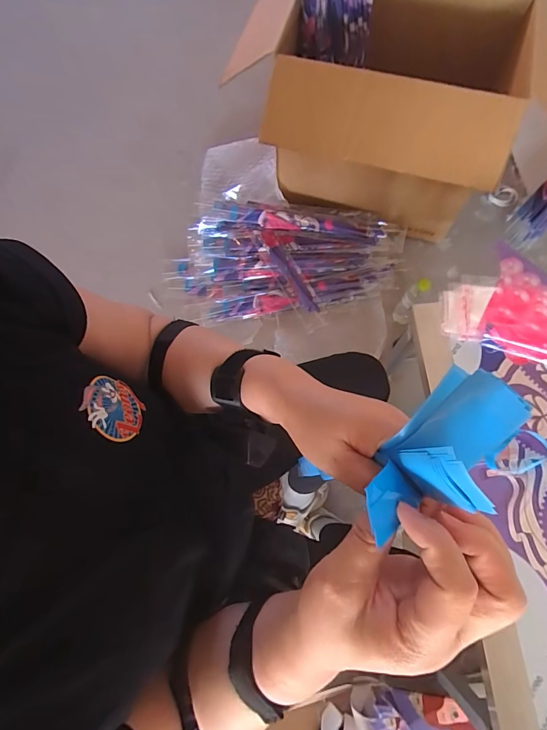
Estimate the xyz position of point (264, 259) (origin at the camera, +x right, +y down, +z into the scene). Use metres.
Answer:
(-0.030, -0.345, 1.233)

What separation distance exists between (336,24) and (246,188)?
50.5 centimetres

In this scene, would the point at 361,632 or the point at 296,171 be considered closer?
the point at 361,632

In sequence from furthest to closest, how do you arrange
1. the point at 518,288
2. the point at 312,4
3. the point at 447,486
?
the point at 312,4, the point at 518,288, the point at 447,486

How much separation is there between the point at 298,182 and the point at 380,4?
51.7 cm

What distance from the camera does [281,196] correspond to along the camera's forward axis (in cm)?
128.2

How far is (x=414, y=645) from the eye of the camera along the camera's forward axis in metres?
0.178

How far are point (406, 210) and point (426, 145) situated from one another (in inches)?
12.62

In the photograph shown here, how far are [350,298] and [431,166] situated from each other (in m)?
0.437

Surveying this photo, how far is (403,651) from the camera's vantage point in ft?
0.592

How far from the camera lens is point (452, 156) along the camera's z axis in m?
0.877

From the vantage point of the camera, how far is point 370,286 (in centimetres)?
122.7

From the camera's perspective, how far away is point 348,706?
89.8 centimetres

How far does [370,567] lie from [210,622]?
8.37 inches

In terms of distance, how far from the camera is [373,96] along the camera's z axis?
859 millimetres

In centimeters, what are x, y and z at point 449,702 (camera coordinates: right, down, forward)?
(38.1, 73.2, 81.8)

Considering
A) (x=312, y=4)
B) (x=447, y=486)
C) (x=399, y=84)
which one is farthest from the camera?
(x=312, y=4)

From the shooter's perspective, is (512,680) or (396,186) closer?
(512,680)

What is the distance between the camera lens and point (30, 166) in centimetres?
160.8

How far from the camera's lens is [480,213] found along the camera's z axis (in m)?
1.333

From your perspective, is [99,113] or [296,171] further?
[99,113]

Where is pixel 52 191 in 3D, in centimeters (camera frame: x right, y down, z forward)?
(-96.7, -75.8, 165.2)

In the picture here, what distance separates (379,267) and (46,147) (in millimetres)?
1466
